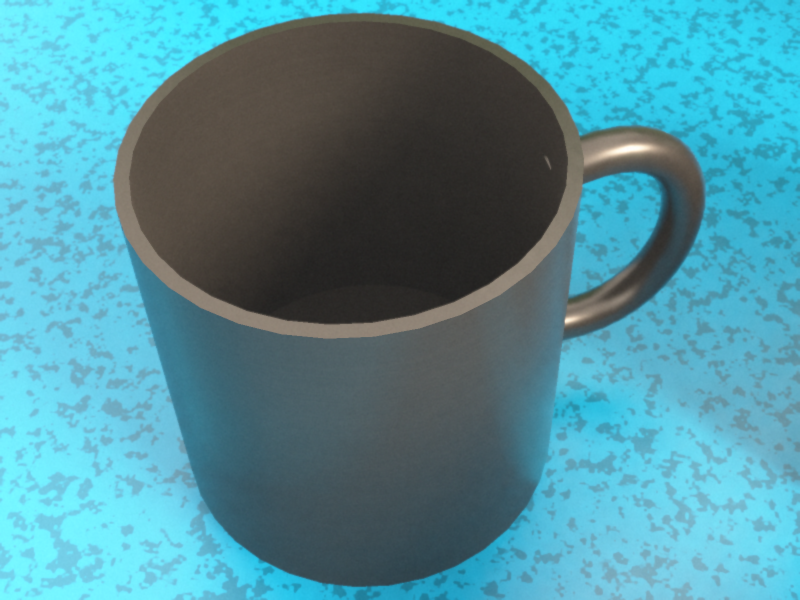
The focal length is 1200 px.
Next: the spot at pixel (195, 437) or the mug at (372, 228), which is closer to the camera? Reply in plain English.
Comparing the spot at pixel (195, 437) and the mug at (372, 228), the smaller distance from the camera belongs to the spot at pixel (195, 437).
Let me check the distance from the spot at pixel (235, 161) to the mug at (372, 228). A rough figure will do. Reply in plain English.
The segment joining the spot at pixel (235, 161) and the mug at (372, 228) has a length of 47 mm.
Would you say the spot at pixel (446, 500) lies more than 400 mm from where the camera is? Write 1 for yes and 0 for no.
0
